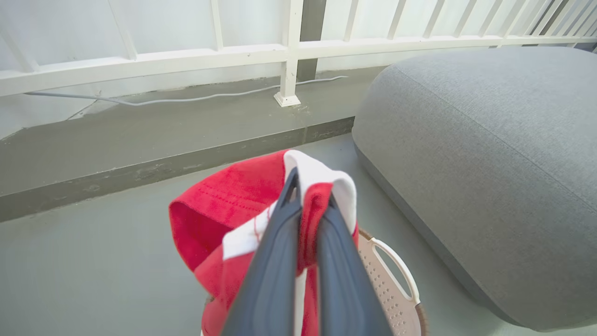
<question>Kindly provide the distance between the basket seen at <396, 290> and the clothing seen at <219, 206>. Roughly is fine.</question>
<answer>35 cm</answer>
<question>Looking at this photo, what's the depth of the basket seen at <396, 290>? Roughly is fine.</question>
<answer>36 cm</answer>
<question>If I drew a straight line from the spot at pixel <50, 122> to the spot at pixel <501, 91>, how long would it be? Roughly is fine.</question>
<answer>105 cm</answer>
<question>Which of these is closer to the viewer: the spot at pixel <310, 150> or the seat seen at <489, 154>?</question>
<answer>the seat seen at <489, 154></answer>
